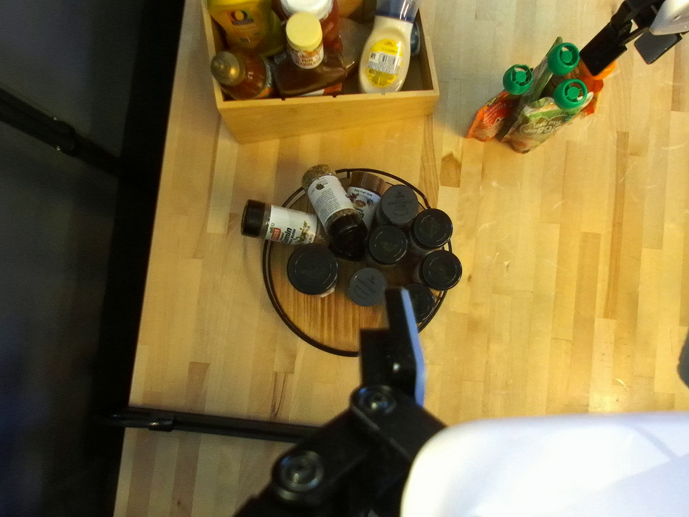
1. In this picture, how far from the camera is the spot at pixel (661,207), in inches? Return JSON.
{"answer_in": 27.2}
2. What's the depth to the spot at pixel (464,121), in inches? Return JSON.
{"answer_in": 27.6}
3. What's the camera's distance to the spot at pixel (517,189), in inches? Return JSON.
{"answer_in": 27.3}
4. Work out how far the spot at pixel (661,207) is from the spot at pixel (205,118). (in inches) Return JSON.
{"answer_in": 25.1}
